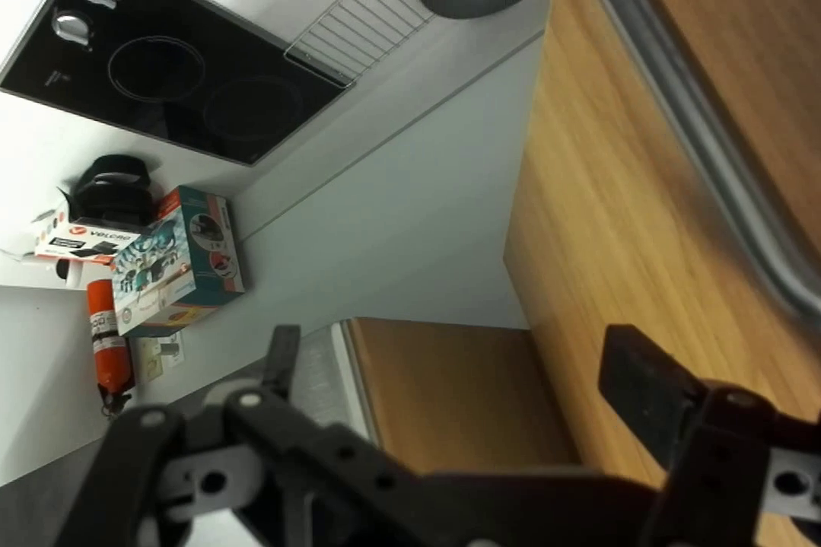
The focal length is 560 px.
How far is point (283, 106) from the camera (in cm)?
103.6
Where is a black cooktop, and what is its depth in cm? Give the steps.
Position in the image: (169, 84)
Endpoints: (32, 25), (318, 112)
Size in the image = sqrt((318 - 32)**2 + (112 - 25)**2) = 299 px
True size ~ 49.4 cm
Distance = focal length * true size / size in the image = 560 * 49.4 / 299 = 92.5 cm
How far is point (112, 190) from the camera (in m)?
1.117
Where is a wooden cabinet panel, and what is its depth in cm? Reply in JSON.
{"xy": [458, 388], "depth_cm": 36.4}
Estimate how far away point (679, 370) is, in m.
0.127
